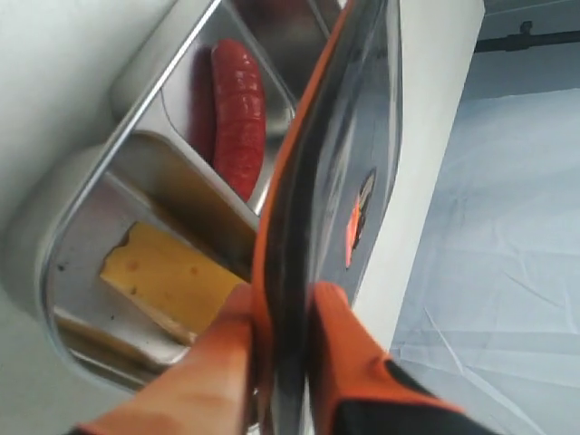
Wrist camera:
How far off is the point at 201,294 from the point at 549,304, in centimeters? 47.3
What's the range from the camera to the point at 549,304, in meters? 0.531
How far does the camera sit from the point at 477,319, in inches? 22.0
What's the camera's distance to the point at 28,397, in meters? 0.187
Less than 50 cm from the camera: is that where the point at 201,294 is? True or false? true
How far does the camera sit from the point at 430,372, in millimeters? 543
